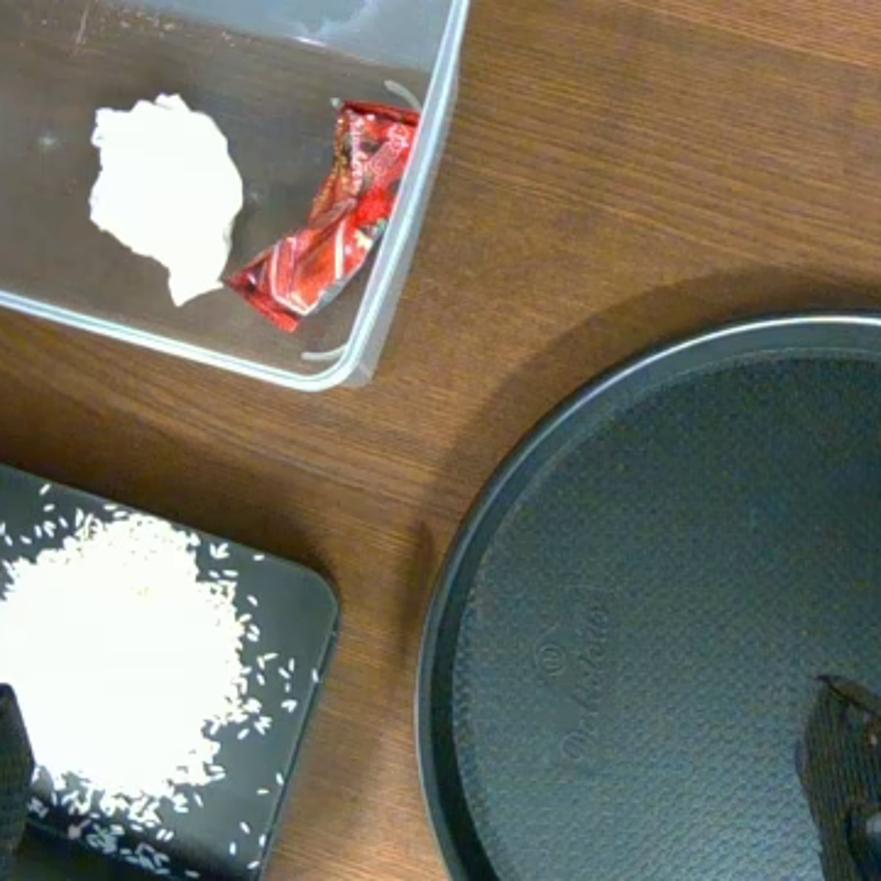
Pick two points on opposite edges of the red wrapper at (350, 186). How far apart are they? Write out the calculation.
True span ≈ 11.6 cm
Endpoints: (267, 313), (402, 109)
Apparent span = √((402 − 267)² + (313 − 109)²) = 245 px
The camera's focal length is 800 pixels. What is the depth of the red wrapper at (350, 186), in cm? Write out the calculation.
Depth = focal length × true span ÷ apparent span = 800 × 11.6 ÷ 245 = 37.9 cm
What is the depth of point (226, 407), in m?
0.407
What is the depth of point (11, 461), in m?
0.419
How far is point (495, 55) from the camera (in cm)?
40.4
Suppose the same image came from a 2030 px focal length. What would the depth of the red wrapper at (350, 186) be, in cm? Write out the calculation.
Depth = focal length × true span ÷ apparent span = 2030 × 11.6 ÷ 245 = 96.1 cm
